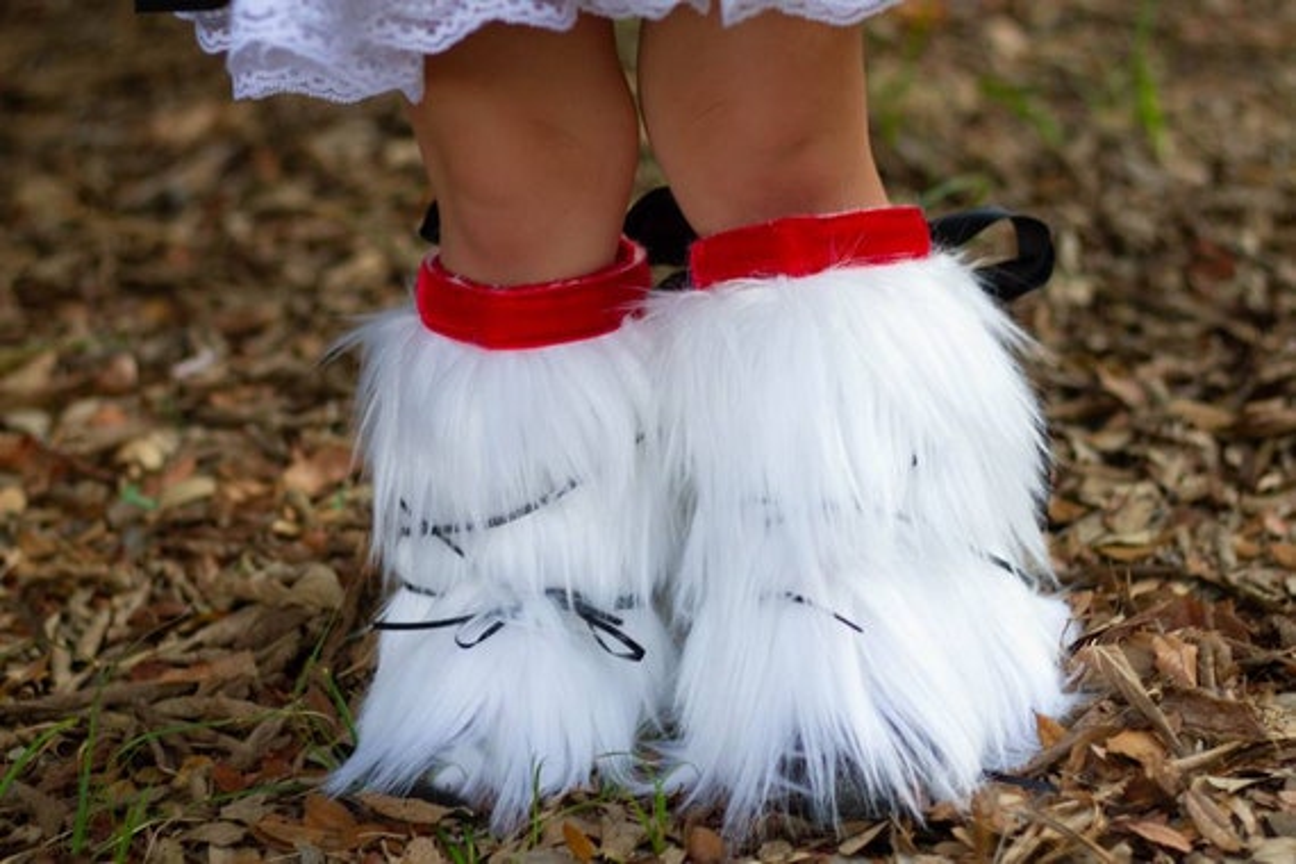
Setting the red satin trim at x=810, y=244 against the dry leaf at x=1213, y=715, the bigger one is the red satin trim.
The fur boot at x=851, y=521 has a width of 13.4 cm.
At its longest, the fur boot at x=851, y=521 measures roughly 22.6 cm.
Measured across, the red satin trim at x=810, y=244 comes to 2.2 cm.
